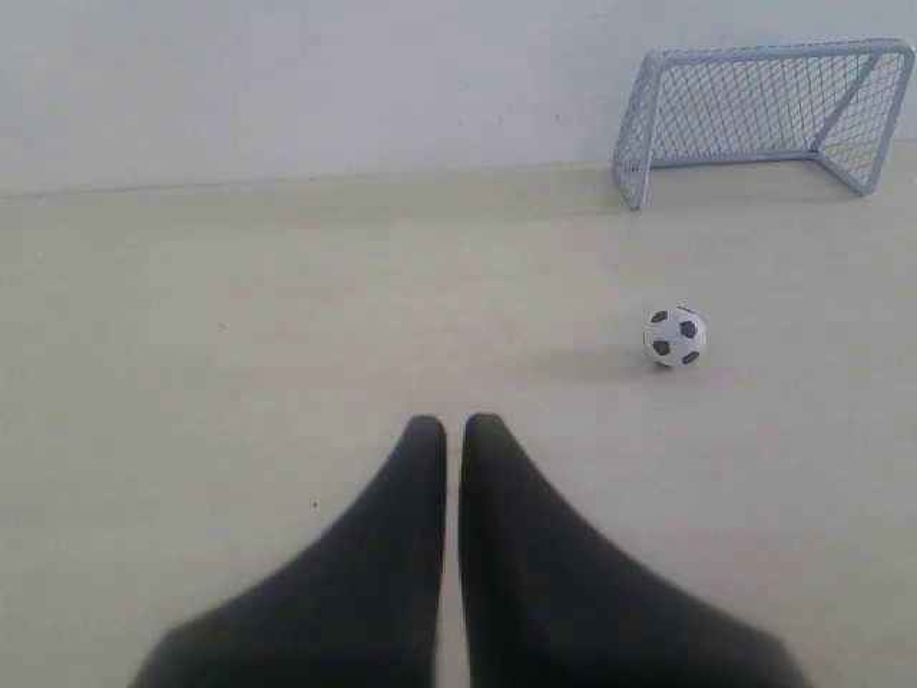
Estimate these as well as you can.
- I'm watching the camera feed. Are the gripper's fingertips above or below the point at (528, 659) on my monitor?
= above
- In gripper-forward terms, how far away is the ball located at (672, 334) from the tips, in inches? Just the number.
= 10.6
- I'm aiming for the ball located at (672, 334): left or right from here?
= right
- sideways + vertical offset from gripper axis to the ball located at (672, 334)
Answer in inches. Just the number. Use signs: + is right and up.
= [4.8, -3.2]
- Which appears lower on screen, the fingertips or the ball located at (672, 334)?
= the fingertips
